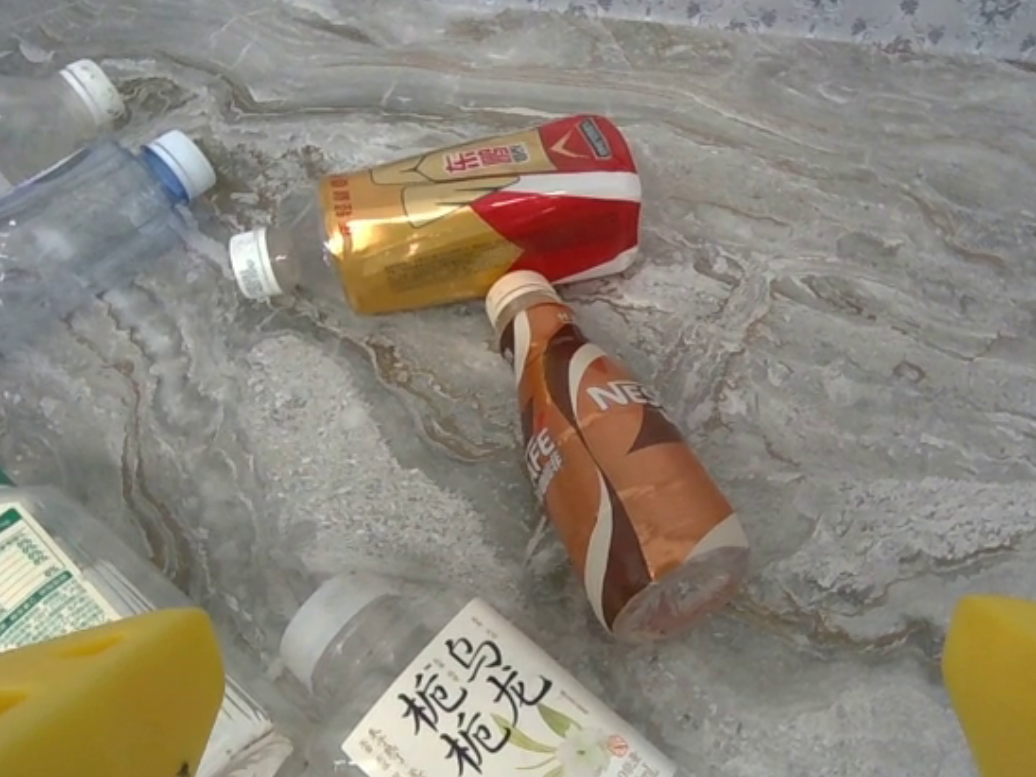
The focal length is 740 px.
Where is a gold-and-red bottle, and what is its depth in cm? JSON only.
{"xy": [469, 216], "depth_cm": 31.5}
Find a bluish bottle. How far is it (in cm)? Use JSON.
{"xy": [72, 216], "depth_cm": 33.9}
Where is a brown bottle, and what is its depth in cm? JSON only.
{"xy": [621, 490], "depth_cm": 24.3}
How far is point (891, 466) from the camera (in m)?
0.32
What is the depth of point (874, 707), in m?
0.26
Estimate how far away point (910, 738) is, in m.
0.26
